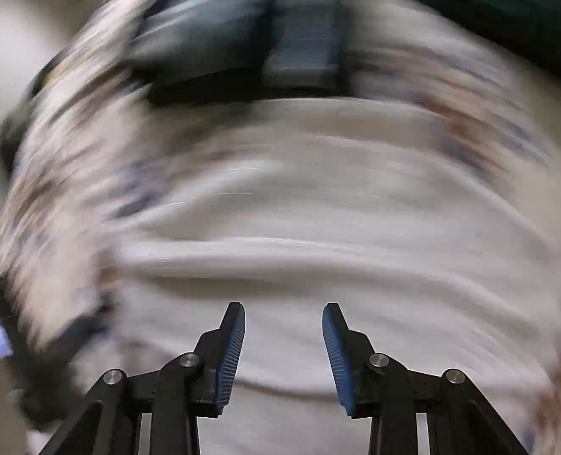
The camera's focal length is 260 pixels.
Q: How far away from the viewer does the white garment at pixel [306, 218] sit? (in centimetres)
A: 26.6 centimetres
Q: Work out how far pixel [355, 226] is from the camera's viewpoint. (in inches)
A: 10.0 inches
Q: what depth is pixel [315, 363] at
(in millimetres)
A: 238 millimetres
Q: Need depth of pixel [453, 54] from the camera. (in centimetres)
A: 26.1 centimetres
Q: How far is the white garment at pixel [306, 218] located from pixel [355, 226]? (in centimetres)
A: 5.1 centimetres
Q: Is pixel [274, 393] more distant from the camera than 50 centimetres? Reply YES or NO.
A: NO
